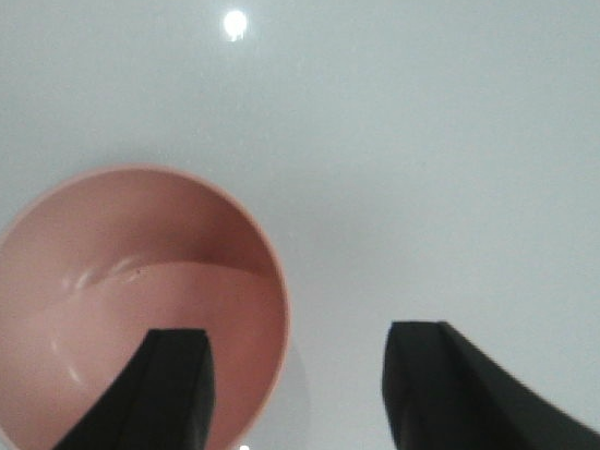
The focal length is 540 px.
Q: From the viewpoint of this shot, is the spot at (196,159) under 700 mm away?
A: Yes.
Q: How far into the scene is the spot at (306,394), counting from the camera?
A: That's 272 mm.
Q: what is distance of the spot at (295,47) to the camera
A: Somewhere near 302 mm.
